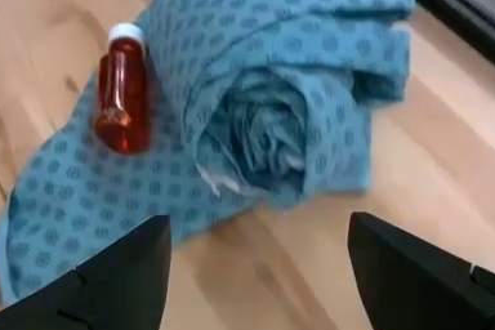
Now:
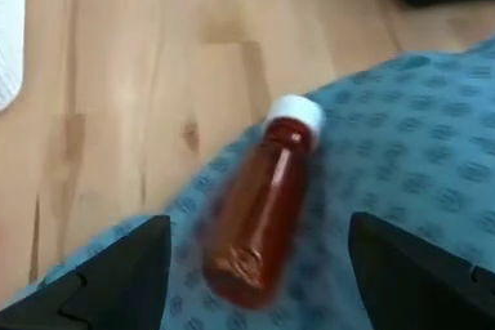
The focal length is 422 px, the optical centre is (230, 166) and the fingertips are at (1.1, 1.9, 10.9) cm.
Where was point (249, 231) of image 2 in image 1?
[113, 100]
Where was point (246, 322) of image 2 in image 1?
[143, 160]
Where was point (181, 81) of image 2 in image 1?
[48, 56]
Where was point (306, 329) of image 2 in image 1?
[175, 144]
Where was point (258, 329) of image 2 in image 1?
[150, 159]
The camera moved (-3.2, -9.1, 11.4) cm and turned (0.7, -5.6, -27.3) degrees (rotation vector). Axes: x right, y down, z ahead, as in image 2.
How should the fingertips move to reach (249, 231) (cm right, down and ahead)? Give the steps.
In image 1: (113, 100)
Lens distortion: small
With the camera's turn undone = (113, 100) rotated by (-0.7, 5.6, 27.3) degrees = (196, 70)
Disparity in y = 70 - 231 = -161 px
Pixels from centre = 70 - 166 = -96 px
Depth = (focal length * move down - pixels from centre * move ahead) / disparity = (422 * (-9.1) - (-96) * 11.4) / (-161) = (-3840.2 - (-1094.4)) / (-161) = -2745.8 / (-161) = 17.1 cm
Right of the camera = (x - centre x) * depth / focal length = (249 - 230) * 17.1 / 422 = 0.8 cm
Down from the camera = (y - centre y) * depth / focal length = (231 - 166) * 17.1 / 422 = 2.6 cm
From the fingertips = (right, down, depth) - fingertips = (0.8, 2.6, 17.1) - (1.1, 1.9, 10.9) = (-0.3, 0.7, 6.2) cm
Between the fingers? no
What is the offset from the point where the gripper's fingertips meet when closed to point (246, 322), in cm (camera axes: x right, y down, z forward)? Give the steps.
In image 1: (143, 160)
Lens distortion: small
With the camera's turn undone = (143, 160) rotated by (-0.7, 5.6, 27.3) degrees = (195, 136)
Disparity in y = 136 - 322 = -186 px
Pixels from centre = 136 - 166 = -30 px
Depth = (focal length * move down - pixels from centre * move ahead) / disparity = (422 * (-9.1) - (-30) * 11.4) / (-186) = (-3840.2 - (-342)) / (-186) = -3498.2 / (-186) = 18.8 cm
Right of the camera = (x - centre x) * depth / focal length = (246 - 230) * 18.8 / 422 = 0.7 cm
Down from the camera = (y - centre y) * depth / focal length = (322 - 166) * 18.8 / 422 = 6.9 cm
From the fingertips = (right, down, depth) - fingertips = (0.7, 6.9, 18.8) - (1.1, 1.9, 10.9) = (-0.4, 5.0, 7.9) cm
Between the fingers? no
